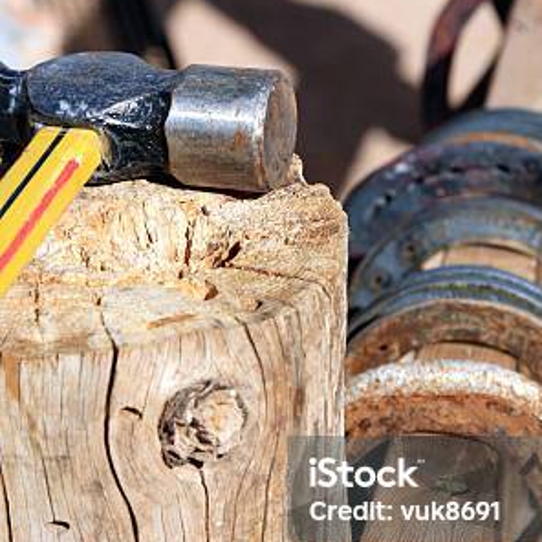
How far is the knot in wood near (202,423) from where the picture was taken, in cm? 81.3 cm
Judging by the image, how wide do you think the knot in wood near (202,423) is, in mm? 34 mm
